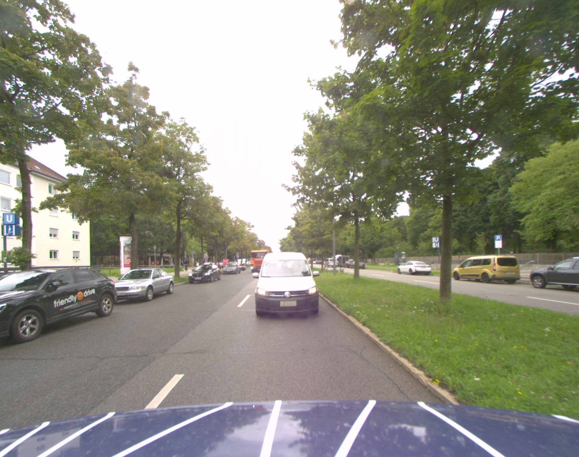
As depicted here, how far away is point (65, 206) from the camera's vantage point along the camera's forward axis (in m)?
12.4

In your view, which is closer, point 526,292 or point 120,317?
point 120,317

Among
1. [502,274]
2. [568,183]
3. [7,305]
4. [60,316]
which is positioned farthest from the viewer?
[568,183]

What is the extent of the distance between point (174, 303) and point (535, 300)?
14593mm

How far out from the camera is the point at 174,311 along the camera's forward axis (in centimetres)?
920

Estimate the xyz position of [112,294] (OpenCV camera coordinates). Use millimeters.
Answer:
(-5751, 2141, 8591)

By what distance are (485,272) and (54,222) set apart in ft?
156

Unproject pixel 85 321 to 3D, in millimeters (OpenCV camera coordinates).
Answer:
(-6350, 2879, 8107)

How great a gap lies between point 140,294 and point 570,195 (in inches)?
1600

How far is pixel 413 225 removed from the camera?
75.2 meters

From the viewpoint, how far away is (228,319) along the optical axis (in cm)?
777

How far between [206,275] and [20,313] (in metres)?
15.8

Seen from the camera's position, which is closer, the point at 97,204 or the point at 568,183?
the point at 97,204

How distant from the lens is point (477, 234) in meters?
52.9

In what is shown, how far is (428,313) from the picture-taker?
6.80 meters

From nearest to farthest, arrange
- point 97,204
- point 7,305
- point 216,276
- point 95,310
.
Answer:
point 7,305
point 95,310
point 97,204
point 216,276

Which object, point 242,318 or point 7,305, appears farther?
point 242,318

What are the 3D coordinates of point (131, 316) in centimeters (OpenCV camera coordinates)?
(-522, 291, 871)

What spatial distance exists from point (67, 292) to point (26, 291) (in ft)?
4.51

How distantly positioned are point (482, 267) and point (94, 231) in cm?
6110

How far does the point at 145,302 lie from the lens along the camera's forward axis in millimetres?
11020

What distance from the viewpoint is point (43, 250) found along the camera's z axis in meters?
33.9

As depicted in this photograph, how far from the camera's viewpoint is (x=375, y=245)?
2491 inches
